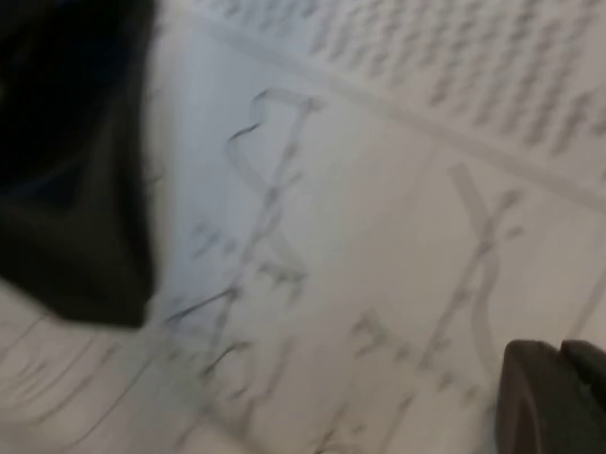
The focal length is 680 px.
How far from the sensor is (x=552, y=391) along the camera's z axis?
3.65 inches

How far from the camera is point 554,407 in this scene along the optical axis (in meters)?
0.089

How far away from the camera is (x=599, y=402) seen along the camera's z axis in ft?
0.301

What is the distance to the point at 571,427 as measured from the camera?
84 millimetres

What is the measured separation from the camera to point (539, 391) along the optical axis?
0.305ft

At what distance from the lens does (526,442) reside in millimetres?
97

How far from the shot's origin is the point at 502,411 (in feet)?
0.376

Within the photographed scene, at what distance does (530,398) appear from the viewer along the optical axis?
93 mm

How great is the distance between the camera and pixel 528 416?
95 millimetres
